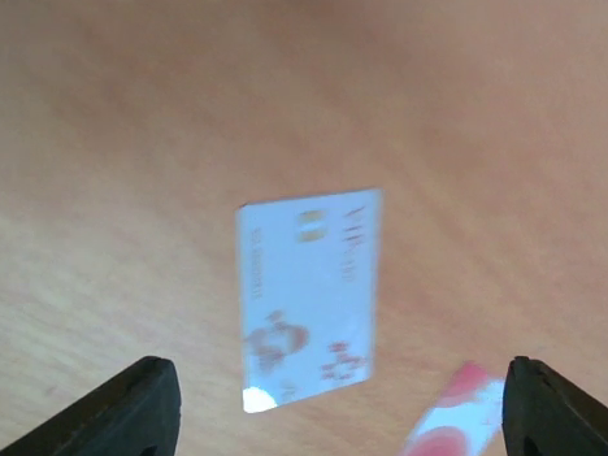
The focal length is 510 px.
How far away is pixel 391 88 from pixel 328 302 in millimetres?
83

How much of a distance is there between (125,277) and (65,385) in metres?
0.040

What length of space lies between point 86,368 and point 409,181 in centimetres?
12.9

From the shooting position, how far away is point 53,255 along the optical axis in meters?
0.153

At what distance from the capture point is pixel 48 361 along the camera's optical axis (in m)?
0.163

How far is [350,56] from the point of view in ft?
0.548

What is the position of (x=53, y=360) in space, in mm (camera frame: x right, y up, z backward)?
(-77, -41, -164)

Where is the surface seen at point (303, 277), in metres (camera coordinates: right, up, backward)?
(0.000, -0.018, -0.189)

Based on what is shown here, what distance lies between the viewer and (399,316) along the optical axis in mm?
215

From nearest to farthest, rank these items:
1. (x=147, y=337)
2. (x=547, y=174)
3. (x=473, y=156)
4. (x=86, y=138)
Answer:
(x=86, y=138)
(x=147, y=337)
(x=473, y=156)
(x=547, y=174)

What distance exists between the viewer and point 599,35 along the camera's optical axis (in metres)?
0.207

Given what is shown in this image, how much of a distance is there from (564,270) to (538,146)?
0.240ft

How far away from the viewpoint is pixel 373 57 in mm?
170

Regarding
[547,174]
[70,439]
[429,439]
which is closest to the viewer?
[70,439]

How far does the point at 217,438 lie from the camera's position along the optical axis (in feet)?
0.653

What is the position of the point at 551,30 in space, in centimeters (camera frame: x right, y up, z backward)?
(10.1, 8.0, -19.6)

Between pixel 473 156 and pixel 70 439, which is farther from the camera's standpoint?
pixel 473 156

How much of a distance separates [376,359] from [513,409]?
0.124 m

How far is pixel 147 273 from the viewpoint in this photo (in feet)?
0.544

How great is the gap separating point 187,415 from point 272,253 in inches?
2.64

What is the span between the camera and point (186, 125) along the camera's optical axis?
15.5cm

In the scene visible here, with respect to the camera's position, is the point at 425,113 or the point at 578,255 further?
the point at 578,255

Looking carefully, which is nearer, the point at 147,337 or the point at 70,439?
the point at 70,439
